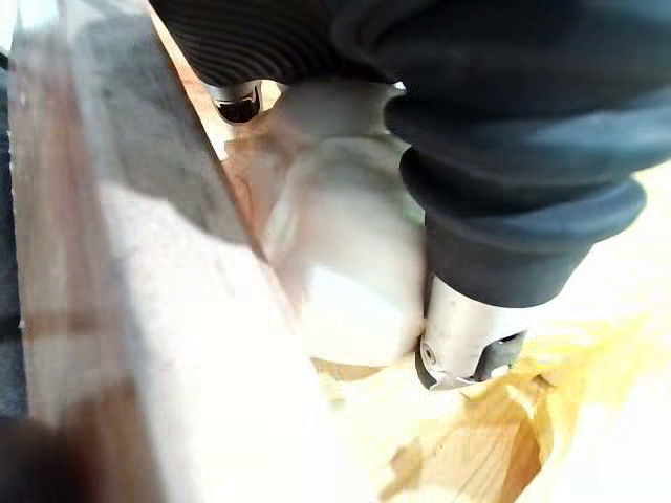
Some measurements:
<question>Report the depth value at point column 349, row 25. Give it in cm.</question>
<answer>7.0 centimeters.</answer>
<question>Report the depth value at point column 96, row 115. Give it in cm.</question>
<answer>9.3 centimeters.</answer>
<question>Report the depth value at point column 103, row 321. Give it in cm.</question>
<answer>7.1 centimeters.</answer>
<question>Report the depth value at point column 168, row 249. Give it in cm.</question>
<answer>7.5 centimeters.</answer>
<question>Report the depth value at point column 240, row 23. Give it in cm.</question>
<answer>9.5 centimeters.</answer>
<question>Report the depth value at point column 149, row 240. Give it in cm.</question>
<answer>7.5 centimeters.</answer>
